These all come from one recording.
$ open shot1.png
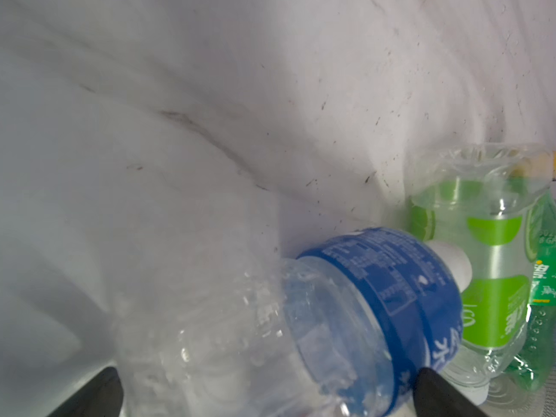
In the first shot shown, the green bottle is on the right.
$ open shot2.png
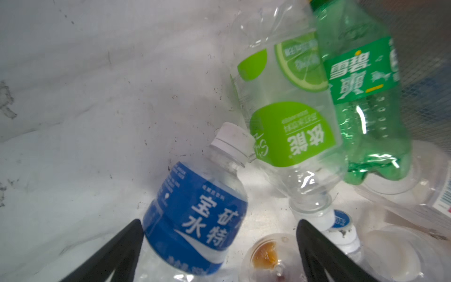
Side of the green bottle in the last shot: right.
